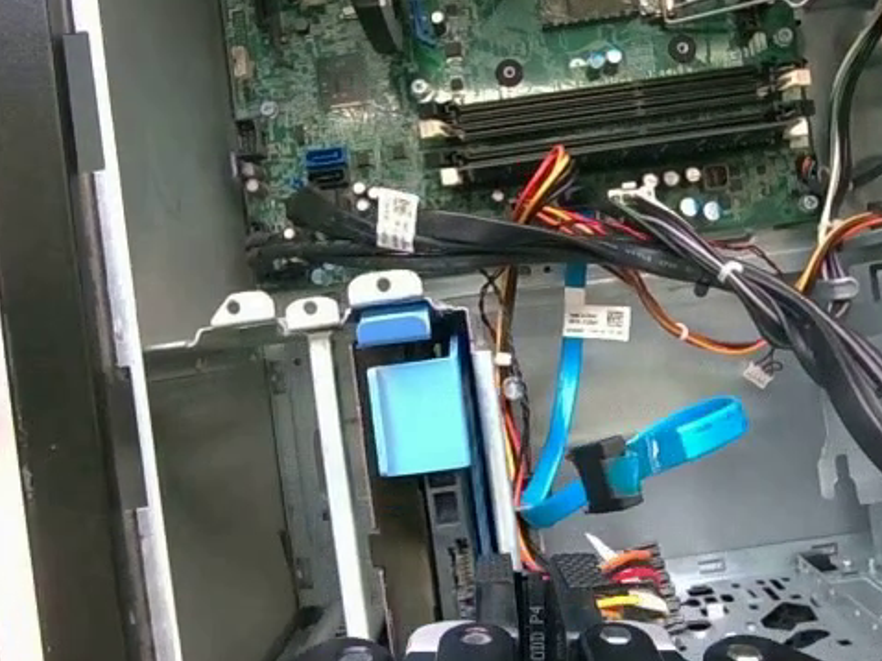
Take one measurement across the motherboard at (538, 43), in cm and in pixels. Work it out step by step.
Physical size ≈ 24.5 cm
Endpoints: (228, 48), (802, 39)
Apparent size = sqrt((802 - 228)^2 + (48 - 39)^2) = 574 px
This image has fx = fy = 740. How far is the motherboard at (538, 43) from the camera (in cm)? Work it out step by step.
Depth = focal length * physical size / apparent size = 740 * 24.5 / 574 = 31.6 cm
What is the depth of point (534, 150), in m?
0.304
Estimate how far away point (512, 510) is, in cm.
18.4
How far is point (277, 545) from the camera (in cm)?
30.1
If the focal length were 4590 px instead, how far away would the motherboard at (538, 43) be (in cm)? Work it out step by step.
Depth = focal length * physical size / apparent size = 4590 * 24.5 / 574 = 195.9 cm
